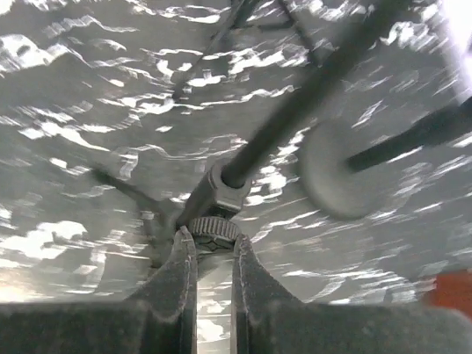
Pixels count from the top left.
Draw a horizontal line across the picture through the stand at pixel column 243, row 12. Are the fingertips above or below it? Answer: below
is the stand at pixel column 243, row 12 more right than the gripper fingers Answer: yes
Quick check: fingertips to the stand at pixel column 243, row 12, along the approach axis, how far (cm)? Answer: 27.7 cm
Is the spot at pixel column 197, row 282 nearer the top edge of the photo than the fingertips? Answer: no
